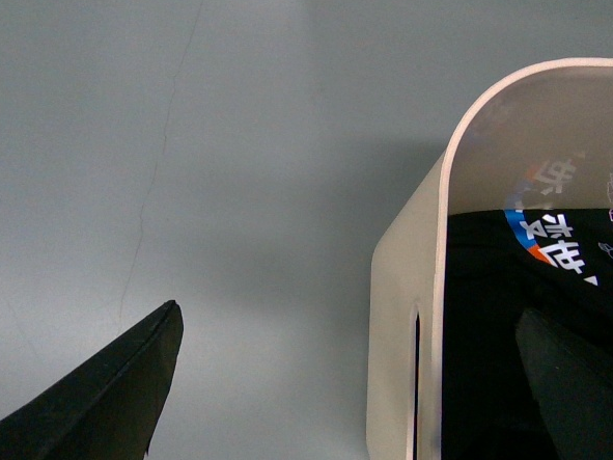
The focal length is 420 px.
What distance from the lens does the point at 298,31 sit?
0.396 metres

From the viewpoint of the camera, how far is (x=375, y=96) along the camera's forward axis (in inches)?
15.09

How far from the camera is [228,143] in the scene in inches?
14.57

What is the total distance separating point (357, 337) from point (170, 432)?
16.4 centimetres

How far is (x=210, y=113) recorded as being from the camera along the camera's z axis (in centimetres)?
37.6

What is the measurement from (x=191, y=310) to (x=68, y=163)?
0.172 m

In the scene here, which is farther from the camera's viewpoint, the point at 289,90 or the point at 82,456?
the point at 289,90

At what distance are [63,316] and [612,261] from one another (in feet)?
1.435

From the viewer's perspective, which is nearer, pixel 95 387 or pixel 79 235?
pixel 95 387

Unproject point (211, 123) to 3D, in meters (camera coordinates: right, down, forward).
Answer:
(-0.086, -0.096, 0.374)

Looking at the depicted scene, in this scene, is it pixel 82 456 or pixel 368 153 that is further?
pixel 368 153

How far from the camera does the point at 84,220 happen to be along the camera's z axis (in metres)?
0.354

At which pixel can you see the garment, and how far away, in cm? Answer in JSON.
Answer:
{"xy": [514, 298], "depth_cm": 31.3}

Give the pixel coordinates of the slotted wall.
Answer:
[402, 329]

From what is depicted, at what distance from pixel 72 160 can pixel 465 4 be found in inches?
15.63

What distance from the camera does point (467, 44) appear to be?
397 mm

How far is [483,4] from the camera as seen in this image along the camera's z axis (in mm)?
407

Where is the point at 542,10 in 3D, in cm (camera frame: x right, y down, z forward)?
(23.2, -21.5, 40.8)

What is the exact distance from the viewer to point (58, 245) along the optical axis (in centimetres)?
34.9
